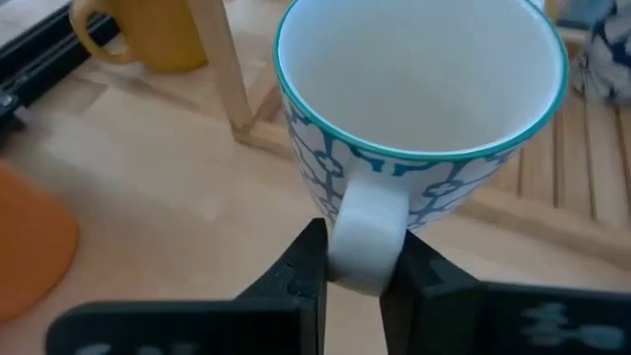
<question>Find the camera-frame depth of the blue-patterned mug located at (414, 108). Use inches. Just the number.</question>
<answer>5.0</answer>
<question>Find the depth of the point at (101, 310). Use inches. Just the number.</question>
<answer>1.3</answer>
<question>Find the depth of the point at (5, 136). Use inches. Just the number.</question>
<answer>12.5</answer>
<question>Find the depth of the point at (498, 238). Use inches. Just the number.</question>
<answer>9.4</answer>
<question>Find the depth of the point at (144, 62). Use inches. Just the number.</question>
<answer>13.3</answer>
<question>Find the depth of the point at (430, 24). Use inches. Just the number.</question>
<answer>4.5</answer>
